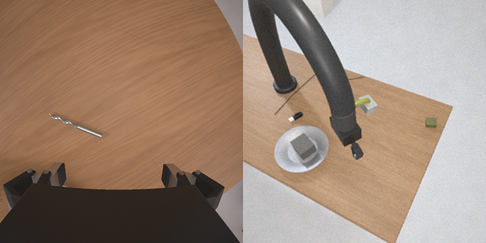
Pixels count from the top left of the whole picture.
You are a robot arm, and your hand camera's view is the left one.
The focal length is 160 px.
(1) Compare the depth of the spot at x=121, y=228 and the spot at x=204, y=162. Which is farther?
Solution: The spot at x=204, y=162.
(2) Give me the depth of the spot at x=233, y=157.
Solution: Approx. 0.199 metres.
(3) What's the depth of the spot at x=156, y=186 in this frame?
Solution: Approx. 0.200 metres.
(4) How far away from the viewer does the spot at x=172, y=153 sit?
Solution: Approx. 0.191 metres.
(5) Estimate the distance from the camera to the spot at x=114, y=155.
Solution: Approx. 0.188 metres.
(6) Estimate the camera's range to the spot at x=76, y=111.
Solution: Approx. 0.176 metres.
